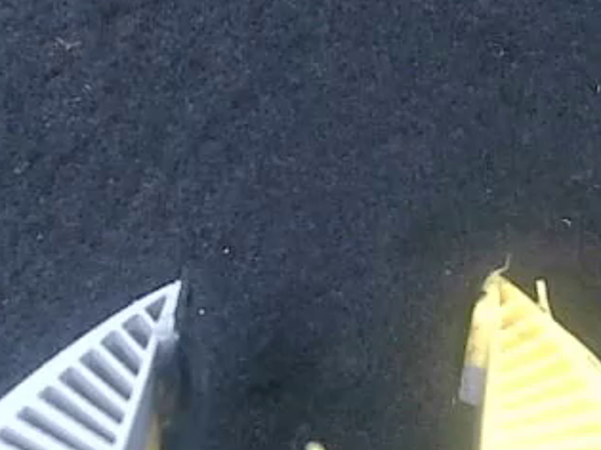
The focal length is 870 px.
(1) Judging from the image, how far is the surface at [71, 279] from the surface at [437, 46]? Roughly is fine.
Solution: Best guess: 95 millimeters.
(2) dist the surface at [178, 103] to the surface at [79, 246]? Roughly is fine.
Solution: ~36 millimeters
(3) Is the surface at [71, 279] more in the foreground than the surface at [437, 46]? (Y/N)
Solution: Y
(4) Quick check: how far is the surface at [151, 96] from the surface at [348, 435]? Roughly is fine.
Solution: Straight line: 78 millimeters.
